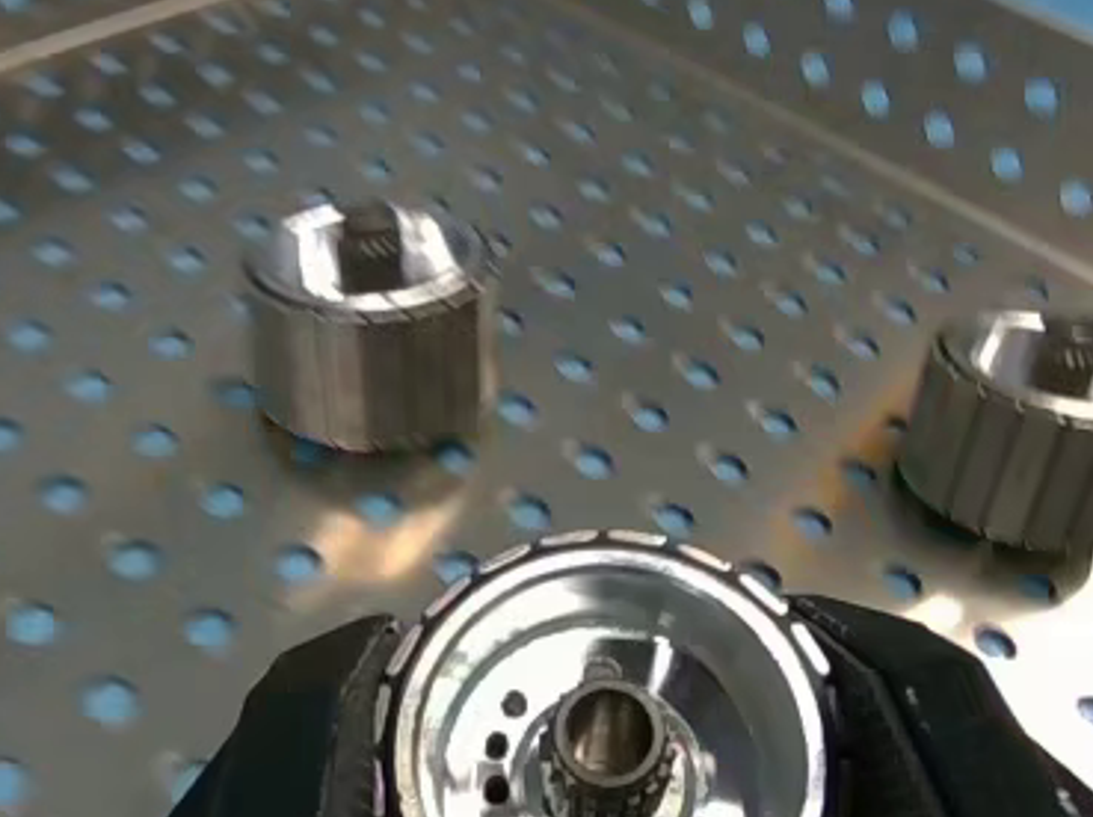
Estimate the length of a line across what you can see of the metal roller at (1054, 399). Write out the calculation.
Real size ≈ 3.6 cm
Endpoints: (1006, 544), (1082, 316)
Size in pixels = √((1082 - 1006)² + (544 - 316)²) = 240 px
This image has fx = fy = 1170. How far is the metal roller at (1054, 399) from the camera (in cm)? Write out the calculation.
Depth = focal length × real size / size in pixels = 1170 × 3.6 / 240 = 17.6 cm
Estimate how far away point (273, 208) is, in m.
0.217
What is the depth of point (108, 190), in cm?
21.3
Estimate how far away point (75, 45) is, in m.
0.240
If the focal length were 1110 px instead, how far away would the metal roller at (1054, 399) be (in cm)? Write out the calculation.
Depth = focal length × real size / size in pixels = 1110 × 3.6 / 240 = 16.6 cm
